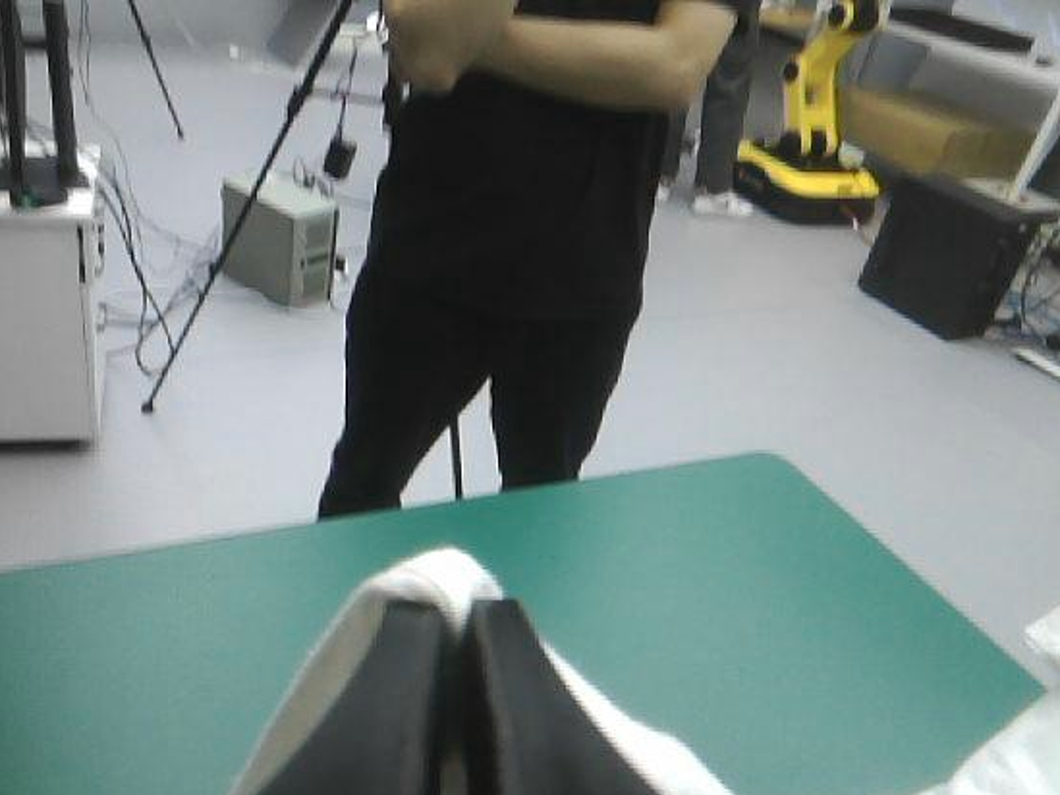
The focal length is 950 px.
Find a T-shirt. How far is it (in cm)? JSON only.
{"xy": [514, 197], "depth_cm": 118.0}
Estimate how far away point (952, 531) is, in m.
2.332
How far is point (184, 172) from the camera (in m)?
3.535
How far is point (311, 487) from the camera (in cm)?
218.7
